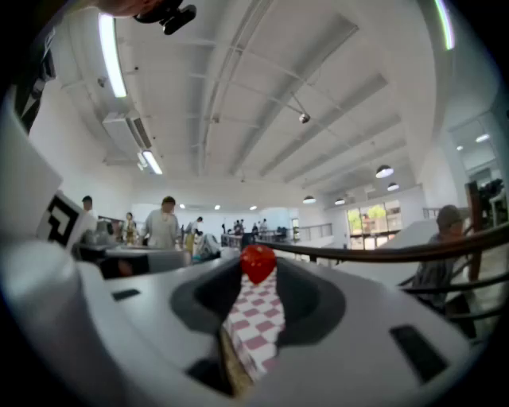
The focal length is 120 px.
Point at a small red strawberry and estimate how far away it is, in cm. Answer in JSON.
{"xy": [258, 263], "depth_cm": 9.8}
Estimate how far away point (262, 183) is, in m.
5.59
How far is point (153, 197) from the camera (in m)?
3.88
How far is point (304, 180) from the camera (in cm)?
594.8
